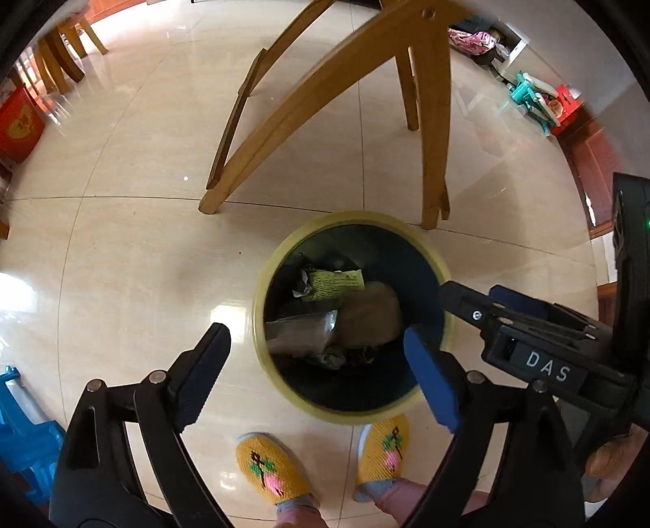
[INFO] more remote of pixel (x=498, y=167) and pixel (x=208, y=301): Pixel (x=498, y=167).
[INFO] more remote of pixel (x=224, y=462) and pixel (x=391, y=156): Pixel (x=391, y=156).
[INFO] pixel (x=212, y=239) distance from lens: 404 millimetres.
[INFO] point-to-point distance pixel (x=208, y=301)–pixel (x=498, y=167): 803 millimetres.
